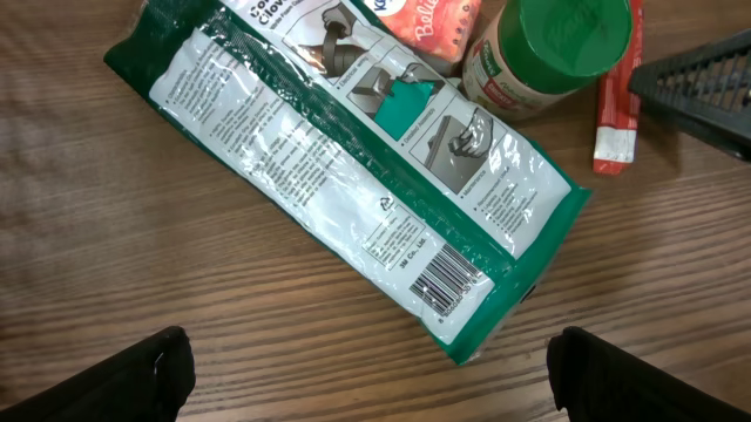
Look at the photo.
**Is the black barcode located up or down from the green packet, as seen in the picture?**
down

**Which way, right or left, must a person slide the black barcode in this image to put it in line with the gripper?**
left

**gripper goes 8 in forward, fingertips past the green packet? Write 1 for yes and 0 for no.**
1

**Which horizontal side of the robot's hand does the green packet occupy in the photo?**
right

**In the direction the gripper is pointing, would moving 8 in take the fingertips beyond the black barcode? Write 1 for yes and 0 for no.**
1

